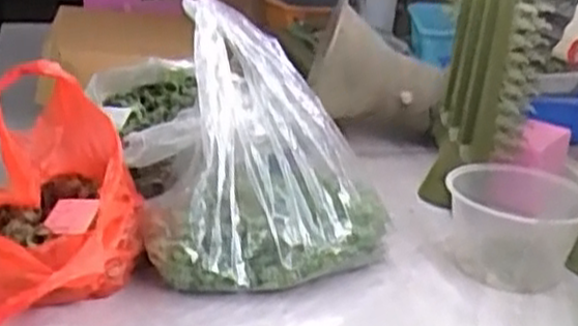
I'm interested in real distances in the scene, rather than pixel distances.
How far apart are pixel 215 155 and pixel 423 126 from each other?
1.606 feet

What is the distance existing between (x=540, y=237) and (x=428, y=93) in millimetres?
371

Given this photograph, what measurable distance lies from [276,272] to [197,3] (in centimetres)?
29.0

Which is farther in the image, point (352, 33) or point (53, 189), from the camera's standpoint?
point (352, 33)

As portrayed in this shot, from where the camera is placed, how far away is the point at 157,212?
0.769 meters

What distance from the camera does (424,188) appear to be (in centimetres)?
100.5

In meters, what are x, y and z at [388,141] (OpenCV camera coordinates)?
(0.146, -0.032, 1.170)

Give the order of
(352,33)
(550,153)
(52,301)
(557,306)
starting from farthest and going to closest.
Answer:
(352,33), (550,153), (557,306), (52,301)

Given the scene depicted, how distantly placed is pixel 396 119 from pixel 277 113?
368 mm

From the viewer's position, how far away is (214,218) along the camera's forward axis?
737 millimetres

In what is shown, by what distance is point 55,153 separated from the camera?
0.782 metres

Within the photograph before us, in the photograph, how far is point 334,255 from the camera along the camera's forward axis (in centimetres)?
76.1

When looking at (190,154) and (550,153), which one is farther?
(550,153)

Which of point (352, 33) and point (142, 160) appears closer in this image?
point (142, 160)

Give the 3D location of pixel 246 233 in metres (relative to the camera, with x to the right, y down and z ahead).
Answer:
(-0.041, 0.067, 0.756)

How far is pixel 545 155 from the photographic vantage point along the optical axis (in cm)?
94.2

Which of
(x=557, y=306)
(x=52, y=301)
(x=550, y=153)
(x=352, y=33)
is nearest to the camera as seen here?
(x=52, y=301)

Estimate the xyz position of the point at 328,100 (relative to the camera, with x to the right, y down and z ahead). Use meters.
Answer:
(0.053, -0.084, 1.067)

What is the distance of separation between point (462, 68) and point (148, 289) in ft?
1.588

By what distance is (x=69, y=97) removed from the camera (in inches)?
28.65

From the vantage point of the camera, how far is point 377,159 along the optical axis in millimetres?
1099

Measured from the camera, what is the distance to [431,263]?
33.36 inches

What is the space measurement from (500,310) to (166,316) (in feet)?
1.038
